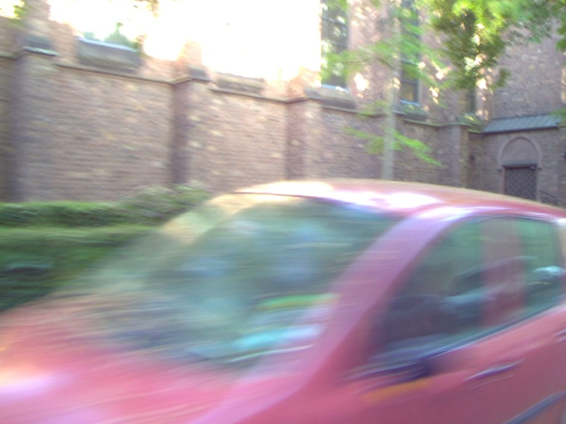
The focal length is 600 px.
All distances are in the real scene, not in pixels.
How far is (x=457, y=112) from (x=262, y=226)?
27.2 m

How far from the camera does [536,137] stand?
2905cm

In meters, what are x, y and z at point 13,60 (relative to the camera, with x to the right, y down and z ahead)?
(-7.40, -4.01, 16.58)

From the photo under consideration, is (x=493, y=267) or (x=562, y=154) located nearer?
(x=493, y=267)

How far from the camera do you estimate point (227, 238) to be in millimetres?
2650

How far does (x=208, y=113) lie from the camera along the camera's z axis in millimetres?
20604

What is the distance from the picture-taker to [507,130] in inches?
1192

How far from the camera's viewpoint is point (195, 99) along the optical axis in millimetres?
18937

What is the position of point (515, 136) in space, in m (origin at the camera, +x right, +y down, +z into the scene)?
(11.68, -3.68, 29.93)

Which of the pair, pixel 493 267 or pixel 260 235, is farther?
pixel 493 267

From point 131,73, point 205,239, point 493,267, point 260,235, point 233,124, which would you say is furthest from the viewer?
point 233,124

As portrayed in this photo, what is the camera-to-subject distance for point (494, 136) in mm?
30825

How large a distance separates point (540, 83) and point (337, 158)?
12698 millimetres

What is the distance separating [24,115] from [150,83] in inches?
178

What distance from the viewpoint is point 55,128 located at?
17387 millimetres

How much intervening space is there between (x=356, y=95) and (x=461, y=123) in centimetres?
600

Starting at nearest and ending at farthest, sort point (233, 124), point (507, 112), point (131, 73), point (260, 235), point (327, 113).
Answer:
1. point (260, 235)
2. point (131, 73)
3. point (233, 124)
4. point (327, 113)
5. point (507, 112)

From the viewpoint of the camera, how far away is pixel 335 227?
8.12 feet

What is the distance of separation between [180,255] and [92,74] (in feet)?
54.7

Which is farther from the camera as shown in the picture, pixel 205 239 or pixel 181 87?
pixel 181 87

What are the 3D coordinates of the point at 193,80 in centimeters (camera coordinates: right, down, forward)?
(-283, -399, 1881)

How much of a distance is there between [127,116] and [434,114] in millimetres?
15694

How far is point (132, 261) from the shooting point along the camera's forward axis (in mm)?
2893
